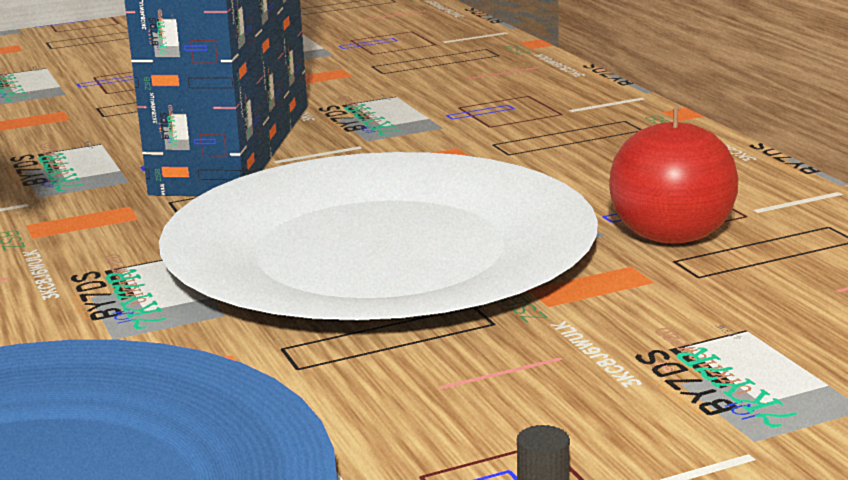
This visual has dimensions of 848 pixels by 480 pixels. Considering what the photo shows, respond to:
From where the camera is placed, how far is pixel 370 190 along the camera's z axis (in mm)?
793

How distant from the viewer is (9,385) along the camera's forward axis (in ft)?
1.93

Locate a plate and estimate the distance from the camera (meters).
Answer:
[378, 235], 0.740 meters

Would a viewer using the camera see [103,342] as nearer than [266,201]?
Yes

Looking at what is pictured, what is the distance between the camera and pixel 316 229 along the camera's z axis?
75.1cm

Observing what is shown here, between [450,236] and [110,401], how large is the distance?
22.3cm

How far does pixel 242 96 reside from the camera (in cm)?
80.2

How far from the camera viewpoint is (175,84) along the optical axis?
789 mm

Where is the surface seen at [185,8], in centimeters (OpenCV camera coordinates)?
(-13.0, -12.6, 77.1)

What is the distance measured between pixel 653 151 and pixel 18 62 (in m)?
0.60

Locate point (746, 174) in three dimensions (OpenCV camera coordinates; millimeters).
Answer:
(186, -38, 815)

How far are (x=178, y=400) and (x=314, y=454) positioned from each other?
3.06 inches

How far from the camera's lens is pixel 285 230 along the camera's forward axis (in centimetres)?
75.1

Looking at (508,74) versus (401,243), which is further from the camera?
(508,74)

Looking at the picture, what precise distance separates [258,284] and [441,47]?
1.530 ft

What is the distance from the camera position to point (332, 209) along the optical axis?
2.548 feet

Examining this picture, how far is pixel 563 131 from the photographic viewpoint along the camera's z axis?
899 millimetres

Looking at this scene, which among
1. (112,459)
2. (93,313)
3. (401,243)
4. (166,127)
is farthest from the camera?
(166,127)
